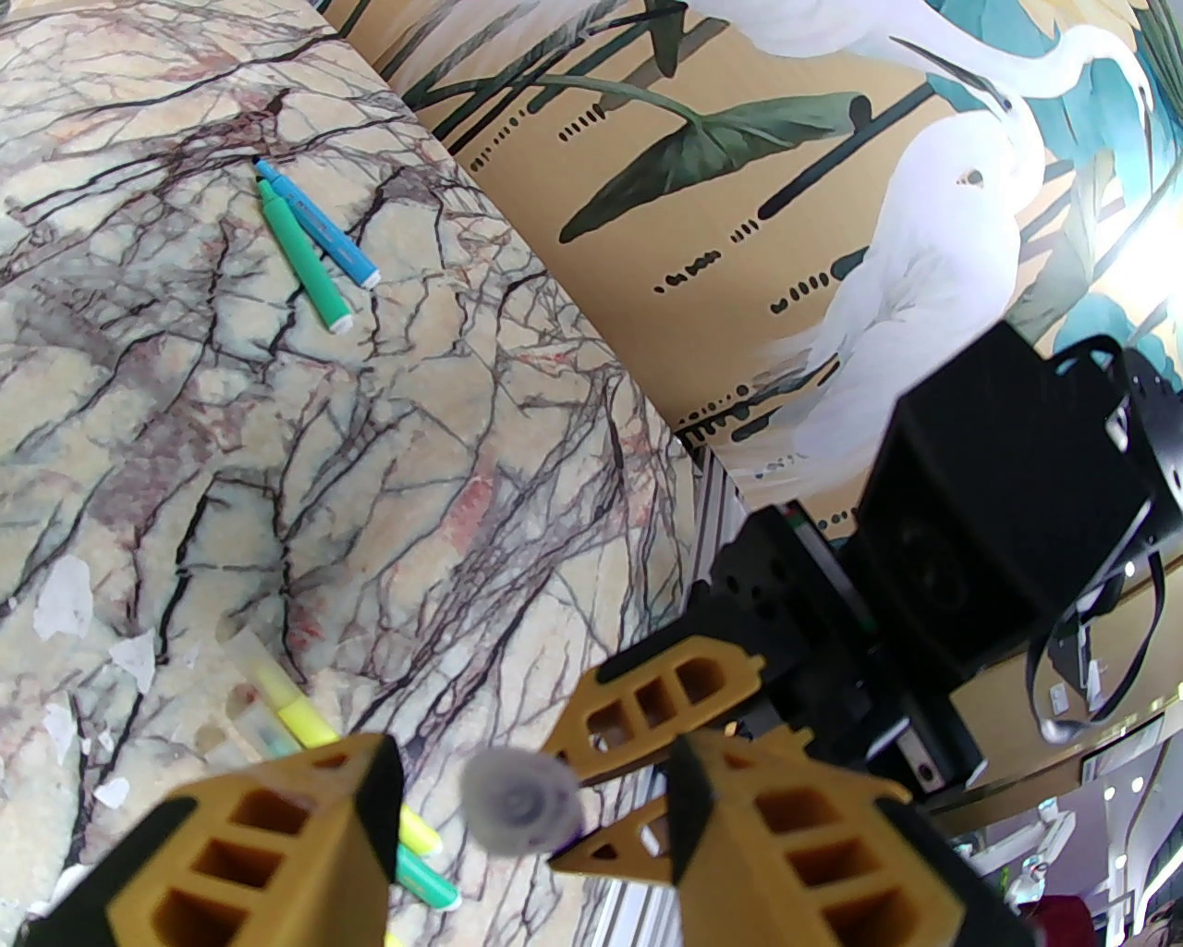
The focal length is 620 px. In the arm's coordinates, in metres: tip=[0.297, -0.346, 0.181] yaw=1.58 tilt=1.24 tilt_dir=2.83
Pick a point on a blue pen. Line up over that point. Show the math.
Blue pen: at (347, 254)
Going straight down, the gripper lands at: (207, 771)
Gap right in the image ≈ 0.005 m
Gap up in the image ≈ 0.297 m
Image right, in the arm's axes = (cos(yaw), sin(yaw)) = (cos(1.58), sin(1.58)) = (-0.009, 1.000)
Image up, in the arm's axes = (-sin(yaw), cos(yaw)) = (-1.000, -0.009)
Move = gap right × image right + gap up × image up = 0.005 × (-0.009, 1.000) + 0.297 × (-1.000, -0.009) = (-0.297, 0.002) m
Target = tip + move = (0.297, -0.346) + (-0.297, 0.002) = (0.000, -0.344) m
Length of the move = √((-0.297)² + 0.002²) = 0.297 m
Lined up already (within 0.02 m)? 0.297 ≥ 0.02, so no
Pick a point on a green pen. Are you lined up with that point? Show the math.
Green pen: at (289, 238)
Going straight down, the gripper lands at: (207, 771)
Gap right in the image ≈ -0.033 m (measured parallel to the ground, though from here the point appears right of the landing spot)
Gap up in the image ≈ 0.285 m
Image right, in the arm's axes = (cos(yaw), sin(yaw)) = (cos(1.58), sin(1.58)) = (-0.009, 1.000)
Image up, in the arm's axes = (-sin(yaw), cos(yaw)) = (-1.000, -0.009)
Move = gap right × image right + gap up × image up = -0.033 × (-0.009, 1.000) + 0.285 × (-1.000, -0.009) = (-0.285, -0.036) m
Target = tip + move = (0.297, -0.346) + (-0.285, -0.036) = (0.012, -0.382) m
Length of the move = √((-0.285)² + (-0.036)²) = 0.287 m
Lined up (within 0.02 m)? 0.287 ≥ 0.02, so no
